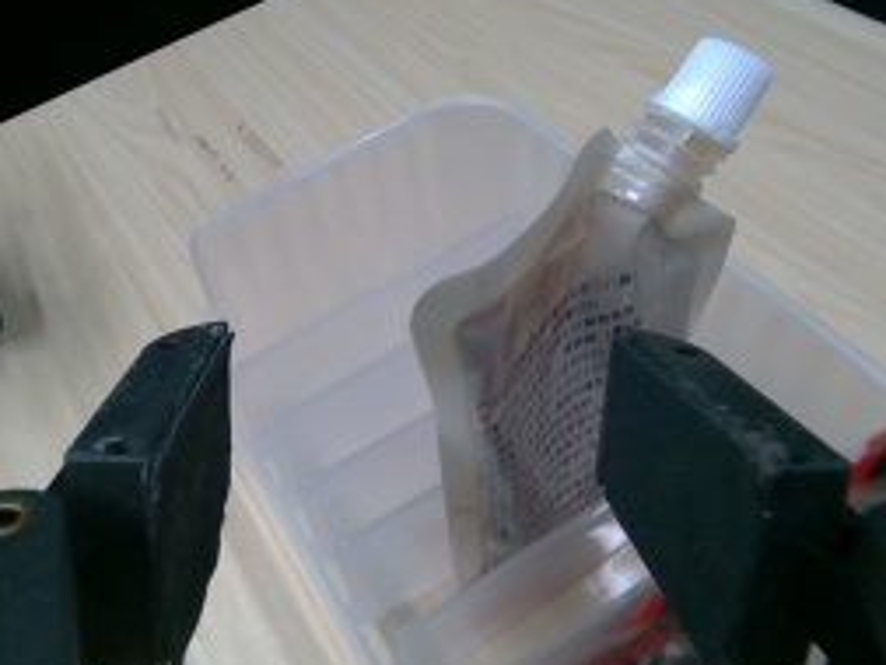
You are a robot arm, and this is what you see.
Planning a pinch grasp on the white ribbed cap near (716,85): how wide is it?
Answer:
About 15 mm
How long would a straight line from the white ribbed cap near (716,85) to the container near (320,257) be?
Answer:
About 163 mm
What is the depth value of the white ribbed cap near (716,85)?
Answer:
About 150 mm
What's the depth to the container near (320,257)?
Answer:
About 288 mm
